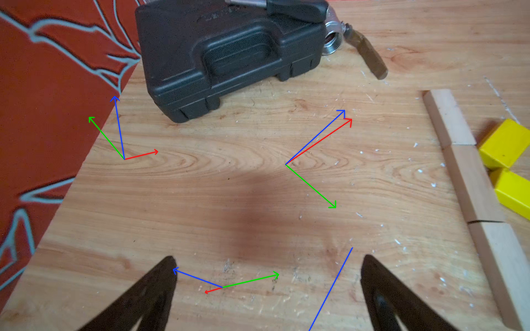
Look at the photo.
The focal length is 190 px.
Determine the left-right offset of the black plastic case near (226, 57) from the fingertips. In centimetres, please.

5.3 left

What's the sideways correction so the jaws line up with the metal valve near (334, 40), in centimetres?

10.0 right

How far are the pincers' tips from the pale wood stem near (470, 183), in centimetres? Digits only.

22.5

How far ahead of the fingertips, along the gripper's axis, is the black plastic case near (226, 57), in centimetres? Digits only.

20.5

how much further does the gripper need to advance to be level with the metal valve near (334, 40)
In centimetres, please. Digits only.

26.3

